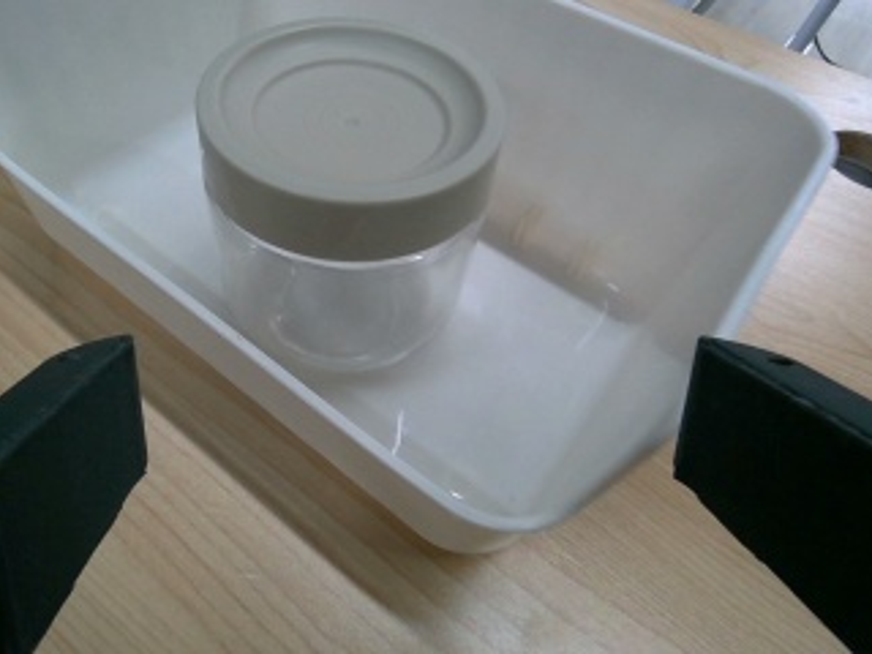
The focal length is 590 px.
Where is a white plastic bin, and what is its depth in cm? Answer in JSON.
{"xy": [663, 164], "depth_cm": 19.3}
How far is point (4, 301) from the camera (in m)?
0.219
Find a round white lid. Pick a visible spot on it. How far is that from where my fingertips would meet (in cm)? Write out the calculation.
Where the fingertips would meet: pixel (402, 361), depth: about 11.2 cm
Round white lid: pixel (350, 115), depth: about 15.6 cm
Forward = object depth - fingertip depth = 15.6 - 11.2 = 4.4 cm
Right of the fingertips: about -1.0 cm
Down from the fingertips: about -6.2 cm
Total distance = sqrt(forward^2 + right^2 + down^2) = sqrt(4.4^2 + (-1.0)^2 + (-6.2)^2) = 7.7 cm
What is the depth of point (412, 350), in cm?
20.8
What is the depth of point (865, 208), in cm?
27.6
